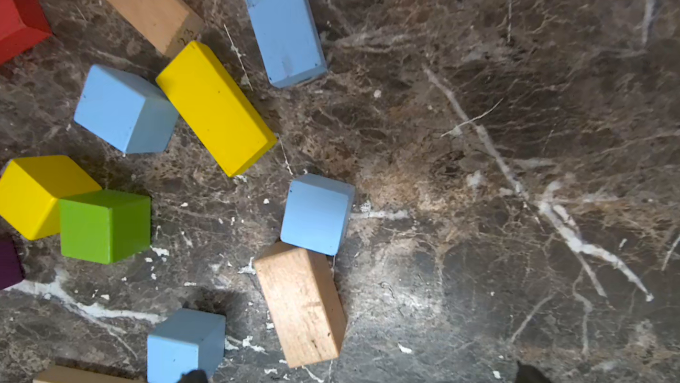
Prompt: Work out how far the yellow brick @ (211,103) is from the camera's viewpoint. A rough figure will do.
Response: It's about 167 millimetres away.

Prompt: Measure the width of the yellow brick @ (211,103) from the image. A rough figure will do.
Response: Best guess: 32 millimetres.

